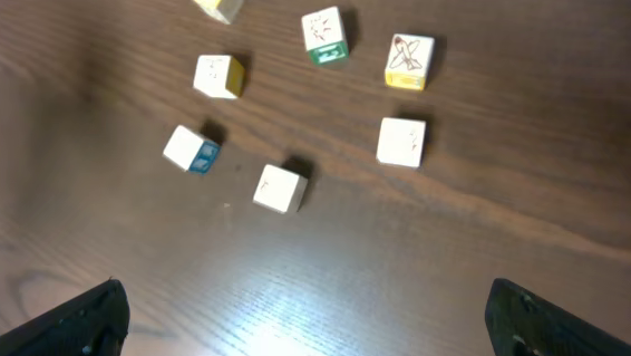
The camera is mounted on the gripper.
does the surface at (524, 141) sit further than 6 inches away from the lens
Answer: yes
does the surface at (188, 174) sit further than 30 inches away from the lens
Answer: no
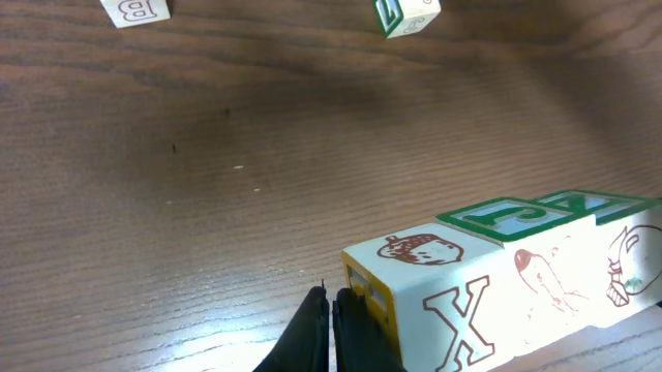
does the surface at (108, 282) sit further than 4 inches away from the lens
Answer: yes
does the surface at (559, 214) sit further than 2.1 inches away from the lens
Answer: yes
